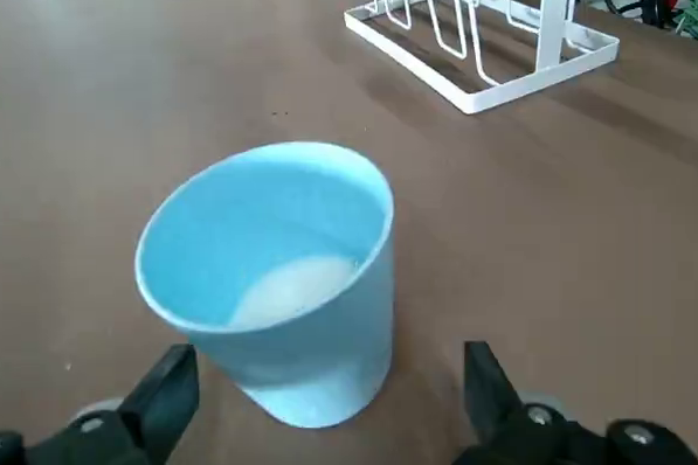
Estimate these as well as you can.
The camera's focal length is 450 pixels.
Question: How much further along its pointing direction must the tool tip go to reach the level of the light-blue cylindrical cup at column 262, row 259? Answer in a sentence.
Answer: Looking down the gripper's axis, the fingertips are behind the light-blue cylindrical cup at column 262, row 259 by 2.8 cm.

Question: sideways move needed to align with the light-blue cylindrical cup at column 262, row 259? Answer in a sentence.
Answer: Measured left/right from the fingertips, the light-blue cylindrical cup at column 262, row 259 sits 3.0 cm to the left.

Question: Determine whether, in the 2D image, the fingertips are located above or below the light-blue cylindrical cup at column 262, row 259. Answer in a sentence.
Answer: The fingertips appear below the light-blue cylindrical cup at column 262, row 259 in the 2D image.

